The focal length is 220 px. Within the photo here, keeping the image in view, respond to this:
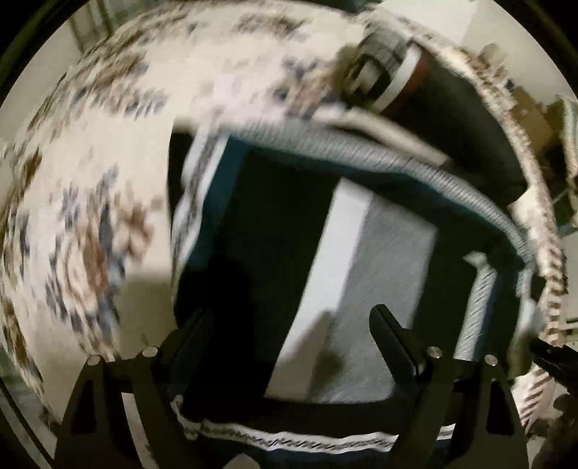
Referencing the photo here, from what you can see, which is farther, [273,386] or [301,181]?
[301,181]

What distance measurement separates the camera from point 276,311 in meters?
0.15

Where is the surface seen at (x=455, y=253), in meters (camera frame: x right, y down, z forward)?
(0.172, 0.010, 0.181)

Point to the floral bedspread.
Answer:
(108, 144)

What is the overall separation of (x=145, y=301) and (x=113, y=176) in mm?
151

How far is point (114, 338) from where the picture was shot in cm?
14.5

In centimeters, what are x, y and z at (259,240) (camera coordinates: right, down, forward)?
(-2.2, -0.2, 16.3)

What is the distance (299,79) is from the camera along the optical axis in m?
0.24

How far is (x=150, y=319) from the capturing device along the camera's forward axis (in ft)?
0.51

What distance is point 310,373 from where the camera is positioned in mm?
144

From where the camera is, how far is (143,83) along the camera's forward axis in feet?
0.76

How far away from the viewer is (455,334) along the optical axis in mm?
157

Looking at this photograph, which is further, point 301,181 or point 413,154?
point 413,154

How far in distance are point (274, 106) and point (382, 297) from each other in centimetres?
23.1

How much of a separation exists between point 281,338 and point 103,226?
0.687 feet

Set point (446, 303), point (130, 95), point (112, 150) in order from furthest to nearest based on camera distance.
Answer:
1. point (130, 95)
2. point (112, 150)
3. point (446, 303)

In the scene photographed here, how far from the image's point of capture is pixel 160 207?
0.18 m

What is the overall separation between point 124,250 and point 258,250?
134 mm
